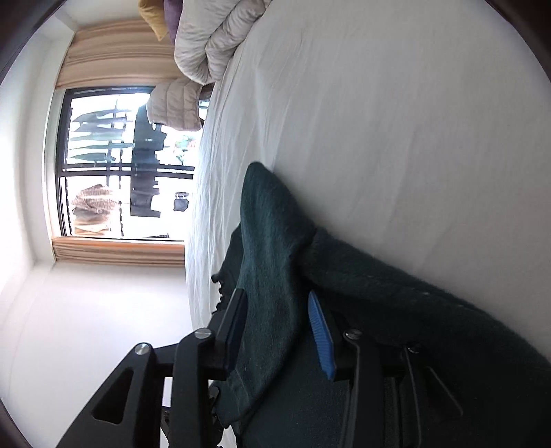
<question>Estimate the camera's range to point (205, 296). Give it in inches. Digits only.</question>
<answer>23</answer>
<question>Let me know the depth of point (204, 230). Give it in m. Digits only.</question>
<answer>0.68</answer>
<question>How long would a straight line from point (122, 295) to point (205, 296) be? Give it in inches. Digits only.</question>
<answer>71</answer>
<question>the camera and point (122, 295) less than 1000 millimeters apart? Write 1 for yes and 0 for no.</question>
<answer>0</answer>
